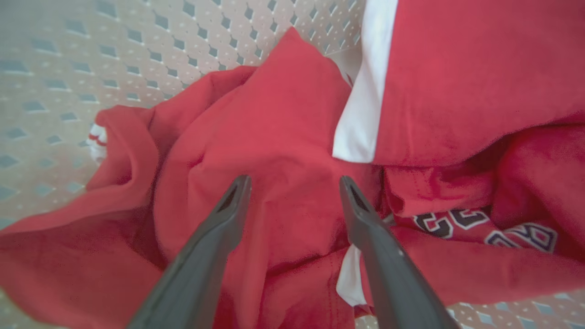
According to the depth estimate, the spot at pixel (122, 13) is 8.5 cm from the camera.
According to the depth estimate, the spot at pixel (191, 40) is 11.7 cm from the camera.
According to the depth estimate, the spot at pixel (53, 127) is 10.2 cm from the camera.
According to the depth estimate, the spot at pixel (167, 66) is 12.5 cm from the camera.
